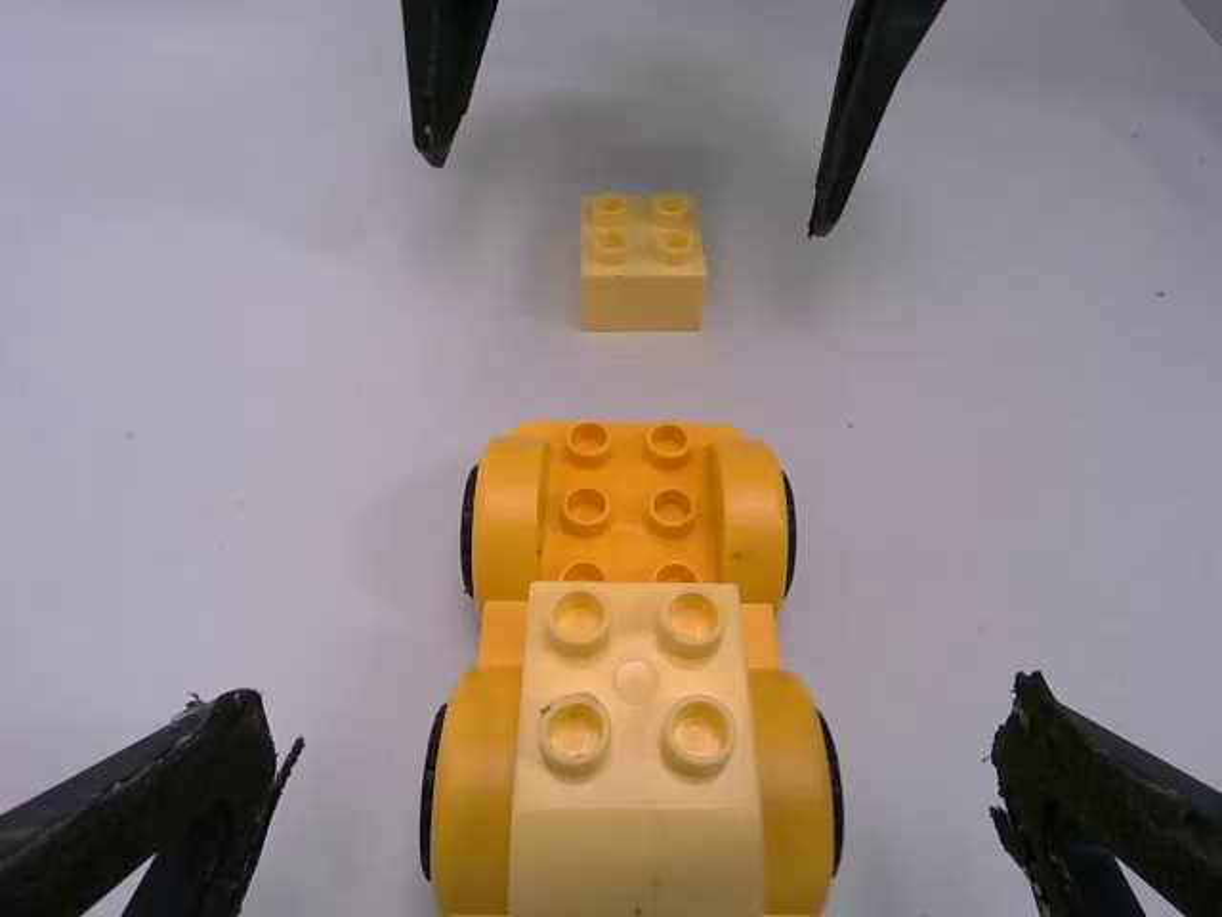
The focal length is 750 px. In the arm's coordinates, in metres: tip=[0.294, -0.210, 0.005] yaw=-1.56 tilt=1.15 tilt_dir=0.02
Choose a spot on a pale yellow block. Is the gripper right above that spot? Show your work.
Pale yellow block: pixel (636, 843)
Going straight down, the gripper lands at: (632, 748)
Offset right in the picture: about 0.000 m
Offset up in the picture: about -0.011 m
Picture right, in the arm's axes = (cos(yaw), sin(yaw)) = (cos(-1.56), sin(-1.56)) = (0.011, -1.000)
Picture up, in the arm's axes = (-sin(yaw), cos(yaw)) = (1.000, 0.011)
Move = offset right * picture right + offset up * picture up = 0.000 * (0.011, -1.000) + (-0.011) * (1.000, 0.011) = (-0.011, 0.000) m
Goal = tip + move = (0.294, -0.210) + (-0.011, 0.000) = (0.283, -0.210) m
Length of the move = sqrt((-0.011)^2 + 0.000^2) = 0.011 m
Lined up (within 0.02 m)? 0.011 < 0.02, so yes
